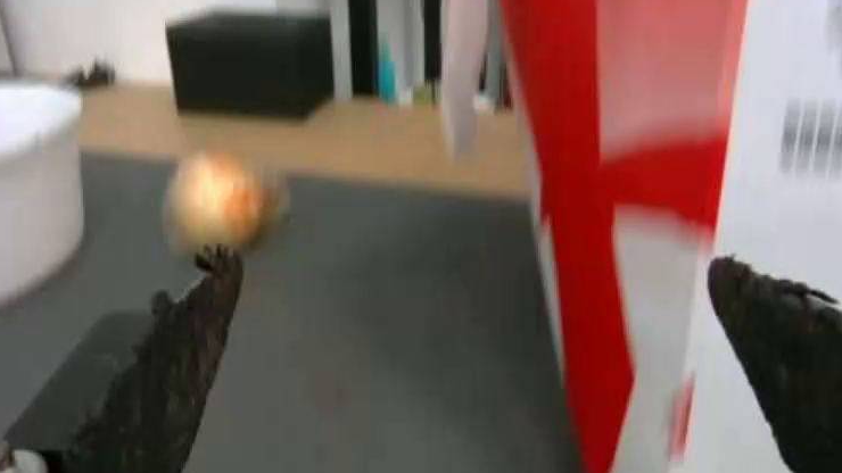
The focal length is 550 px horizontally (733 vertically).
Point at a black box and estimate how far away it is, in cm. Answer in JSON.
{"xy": [263, 64], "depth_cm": 75.6}
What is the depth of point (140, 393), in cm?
8.8
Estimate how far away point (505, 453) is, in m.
0.313
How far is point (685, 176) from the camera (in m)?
0.190
